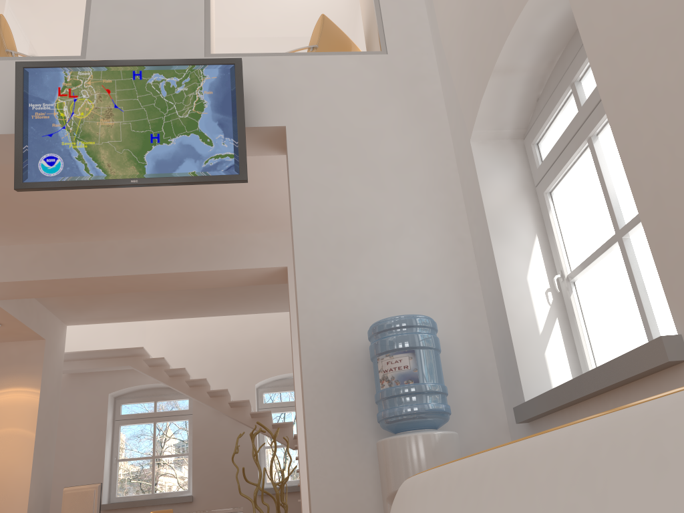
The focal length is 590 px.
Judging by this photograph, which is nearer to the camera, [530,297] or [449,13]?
[530,297]

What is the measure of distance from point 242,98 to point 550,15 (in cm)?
188

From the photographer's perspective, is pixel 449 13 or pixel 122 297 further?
pixel 122 297

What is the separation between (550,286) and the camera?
332 centimetres

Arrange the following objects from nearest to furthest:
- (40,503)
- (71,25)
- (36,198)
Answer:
1. (71,25)
2. (36,198)
3. (40,503)

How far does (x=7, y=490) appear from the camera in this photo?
698 centimetres

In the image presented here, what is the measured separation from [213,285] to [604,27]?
509cm

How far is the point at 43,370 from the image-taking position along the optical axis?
7.58m

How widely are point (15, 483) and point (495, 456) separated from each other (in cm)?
783

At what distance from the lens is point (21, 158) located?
11.8 feet

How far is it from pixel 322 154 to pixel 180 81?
1014mm

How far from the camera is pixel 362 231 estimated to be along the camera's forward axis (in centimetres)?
370

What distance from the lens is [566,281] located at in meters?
3.21

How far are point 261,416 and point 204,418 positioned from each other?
1217mm

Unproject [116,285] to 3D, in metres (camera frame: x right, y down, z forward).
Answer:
(-2.38, 0.31, 6.25)

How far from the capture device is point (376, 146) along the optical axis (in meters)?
3.96

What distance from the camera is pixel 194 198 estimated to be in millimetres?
5536

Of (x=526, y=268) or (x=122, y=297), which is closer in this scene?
(x=526, y=268)

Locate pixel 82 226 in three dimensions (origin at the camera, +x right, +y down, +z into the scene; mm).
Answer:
(-2557, -293, 5837)

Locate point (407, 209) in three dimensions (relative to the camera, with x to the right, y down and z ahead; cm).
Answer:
(42, -30, 379)

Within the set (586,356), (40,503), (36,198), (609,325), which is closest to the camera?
(586,356)

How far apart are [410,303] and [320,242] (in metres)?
0.67

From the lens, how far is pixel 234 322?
393 inches
